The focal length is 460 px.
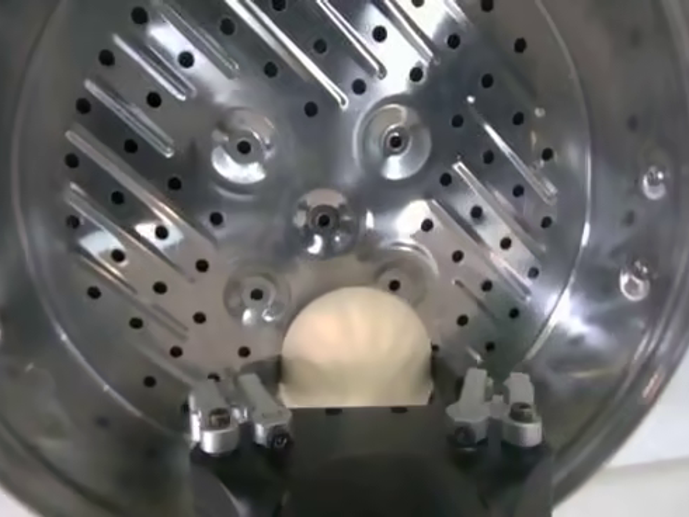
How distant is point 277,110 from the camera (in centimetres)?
21.4

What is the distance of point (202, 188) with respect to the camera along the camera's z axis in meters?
0.22

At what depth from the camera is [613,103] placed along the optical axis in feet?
0.68

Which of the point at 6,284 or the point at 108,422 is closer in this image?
the point at 6,284

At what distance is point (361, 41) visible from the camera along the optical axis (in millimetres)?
212

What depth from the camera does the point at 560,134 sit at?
23.1 centimetres

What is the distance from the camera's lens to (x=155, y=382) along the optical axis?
0.24 m

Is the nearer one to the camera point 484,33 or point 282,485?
point 282,485

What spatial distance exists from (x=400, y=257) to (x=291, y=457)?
0.12 m

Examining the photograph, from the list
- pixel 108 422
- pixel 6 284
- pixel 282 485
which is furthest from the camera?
pixel 108 422

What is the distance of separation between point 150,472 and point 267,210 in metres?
0.14

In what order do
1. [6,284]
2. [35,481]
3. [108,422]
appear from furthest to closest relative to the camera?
[108,422] > [6,284] > [35,481]

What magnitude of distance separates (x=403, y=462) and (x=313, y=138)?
0.15 m

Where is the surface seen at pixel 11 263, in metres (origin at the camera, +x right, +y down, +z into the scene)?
(-0.144, 0.002, 0.199)

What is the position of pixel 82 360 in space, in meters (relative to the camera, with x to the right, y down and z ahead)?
(-0.129, 0.050, 0.225)

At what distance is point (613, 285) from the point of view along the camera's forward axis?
0.22 m

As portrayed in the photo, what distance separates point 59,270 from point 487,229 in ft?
0.69

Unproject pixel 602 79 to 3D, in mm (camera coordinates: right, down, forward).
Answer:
(116, -80, 208)

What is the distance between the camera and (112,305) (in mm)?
227

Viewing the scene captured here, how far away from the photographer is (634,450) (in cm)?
49.4

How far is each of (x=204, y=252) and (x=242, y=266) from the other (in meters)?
0.02

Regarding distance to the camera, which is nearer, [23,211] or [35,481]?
[35,481]

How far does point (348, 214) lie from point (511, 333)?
11.4 centimetres
